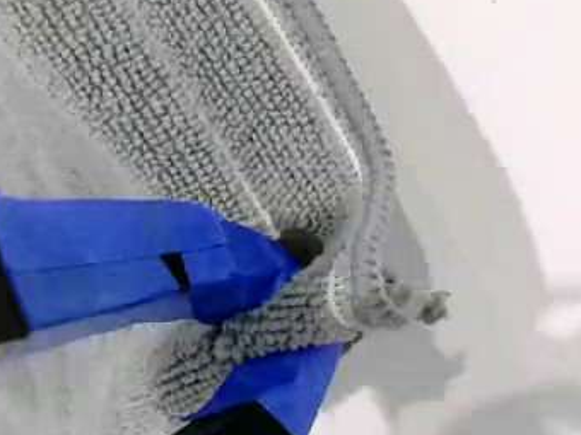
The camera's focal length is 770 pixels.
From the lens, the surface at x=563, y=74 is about 15.2 cm away.
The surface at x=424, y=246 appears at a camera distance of 16.8 cm.
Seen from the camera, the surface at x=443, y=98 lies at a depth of 16.1 cm.
